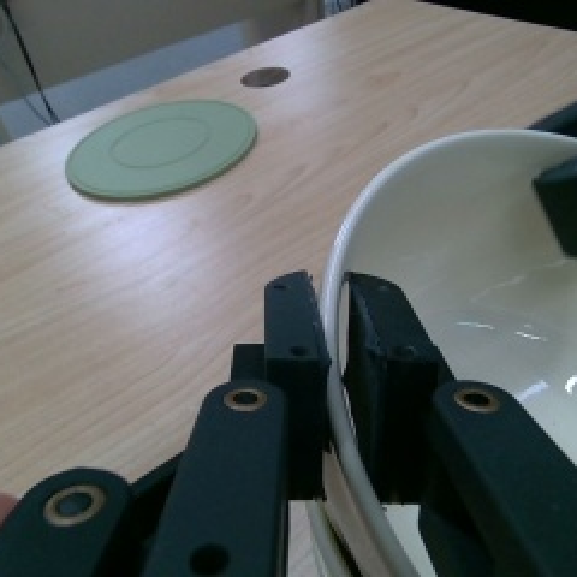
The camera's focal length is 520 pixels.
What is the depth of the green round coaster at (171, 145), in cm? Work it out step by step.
Actual size ≈ 15.8 cm
Opposite edges: (65, 168), (255, 130)
Size in pixels = sqrt((255 - 65)^2 + (168 - 130)^2) = 194 px
Depth = focal length * actual size / size in pixels = 520 * 15.8 / 194 = 42.4 cm
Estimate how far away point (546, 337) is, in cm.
16.4
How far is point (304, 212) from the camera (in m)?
0.343
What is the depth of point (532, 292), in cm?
16.3
